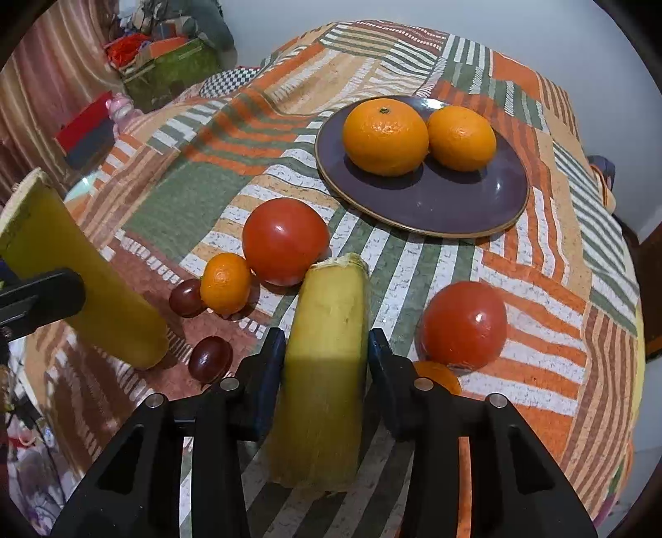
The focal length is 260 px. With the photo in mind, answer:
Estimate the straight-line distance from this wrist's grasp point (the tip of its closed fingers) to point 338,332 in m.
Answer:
0.027

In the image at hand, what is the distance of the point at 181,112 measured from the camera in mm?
260

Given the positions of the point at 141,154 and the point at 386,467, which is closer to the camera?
the point at 386,467

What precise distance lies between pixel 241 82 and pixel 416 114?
2.421 ft

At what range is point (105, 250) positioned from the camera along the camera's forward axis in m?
0.177

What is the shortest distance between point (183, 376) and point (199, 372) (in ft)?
0.056

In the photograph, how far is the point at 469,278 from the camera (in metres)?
0.141

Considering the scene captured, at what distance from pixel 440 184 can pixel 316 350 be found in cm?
16.3

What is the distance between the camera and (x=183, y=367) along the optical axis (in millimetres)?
123

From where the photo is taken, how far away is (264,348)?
0.100m

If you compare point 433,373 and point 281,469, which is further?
point 433,373

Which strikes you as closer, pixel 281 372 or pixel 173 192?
pixel 281 372

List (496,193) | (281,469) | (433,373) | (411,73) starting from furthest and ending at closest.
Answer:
1. (411,73)
2. (496,193)
3. (433,373)
4. (281,469)

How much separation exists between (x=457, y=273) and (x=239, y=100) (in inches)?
10.84

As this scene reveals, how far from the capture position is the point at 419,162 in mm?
168

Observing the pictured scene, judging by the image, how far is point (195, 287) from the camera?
0.456 feet

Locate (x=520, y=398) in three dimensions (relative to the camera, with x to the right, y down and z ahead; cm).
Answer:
(11.3, 7.1, 10.1)

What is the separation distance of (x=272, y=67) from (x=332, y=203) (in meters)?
0.246

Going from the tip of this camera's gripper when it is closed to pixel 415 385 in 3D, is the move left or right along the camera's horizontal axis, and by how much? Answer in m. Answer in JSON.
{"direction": "right", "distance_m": 0.029}

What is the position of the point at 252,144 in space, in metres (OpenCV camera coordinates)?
(-0.072, -0.133, 0.231)

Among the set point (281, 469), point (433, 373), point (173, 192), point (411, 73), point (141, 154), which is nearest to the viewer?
point (281, 469)

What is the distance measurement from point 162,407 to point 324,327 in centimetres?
7.1

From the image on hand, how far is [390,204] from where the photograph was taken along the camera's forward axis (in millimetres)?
172

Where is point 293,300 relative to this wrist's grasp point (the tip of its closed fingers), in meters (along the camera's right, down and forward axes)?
(-0.018, -0.022, 0.015)

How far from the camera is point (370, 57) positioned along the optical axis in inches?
11.54

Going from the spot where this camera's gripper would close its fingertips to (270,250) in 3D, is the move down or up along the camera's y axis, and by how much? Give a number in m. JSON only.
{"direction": "up", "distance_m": 0.048}

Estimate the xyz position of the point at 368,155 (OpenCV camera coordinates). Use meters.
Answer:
(0.032, -0.084, 0.165)
